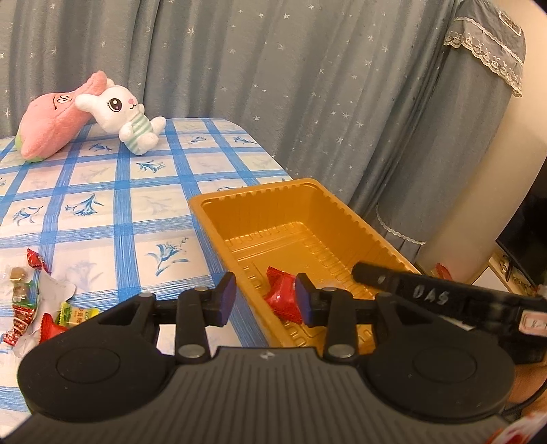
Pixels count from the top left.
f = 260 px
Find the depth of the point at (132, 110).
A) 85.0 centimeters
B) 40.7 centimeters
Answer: B
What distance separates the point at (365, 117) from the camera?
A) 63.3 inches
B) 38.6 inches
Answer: B
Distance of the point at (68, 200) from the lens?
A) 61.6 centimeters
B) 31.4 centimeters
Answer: B
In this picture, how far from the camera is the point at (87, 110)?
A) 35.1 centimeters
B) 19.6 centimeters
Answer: A
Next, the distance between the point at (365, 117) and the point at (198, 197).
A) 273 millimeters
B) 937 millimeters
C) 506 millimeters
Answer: B
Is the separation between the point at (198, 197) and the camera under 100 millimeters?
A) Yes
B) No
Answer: B
